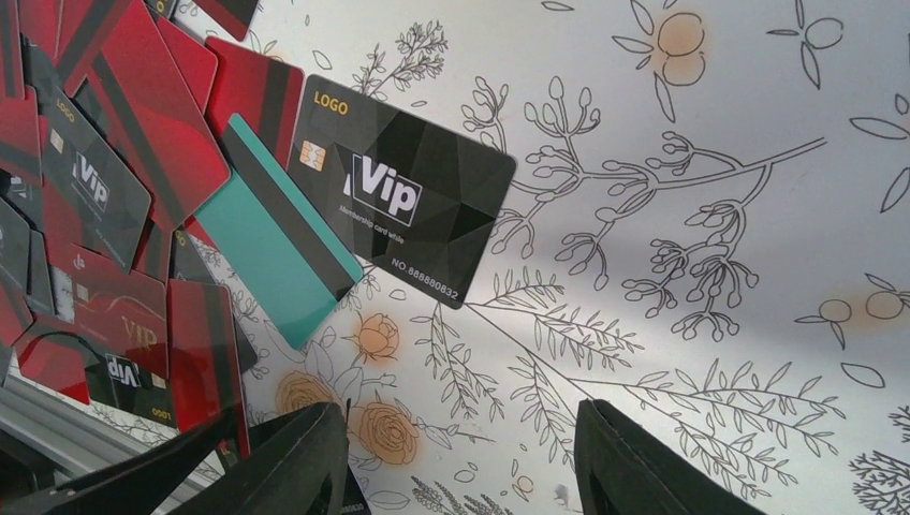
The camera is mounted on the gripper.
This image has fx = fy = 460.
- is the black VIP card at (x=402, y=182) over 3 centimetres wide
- Yes
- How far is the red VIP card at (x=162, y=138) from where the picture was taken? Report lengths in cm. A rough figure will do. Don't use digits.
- Twenty centimetres
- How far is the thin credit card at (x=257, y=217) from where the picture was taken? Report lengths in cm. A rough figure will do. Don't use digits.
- Nineteen centimetres
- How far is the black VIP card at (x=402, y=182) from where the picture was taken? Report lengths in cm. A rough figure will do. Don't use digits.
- Sixteen centimetres
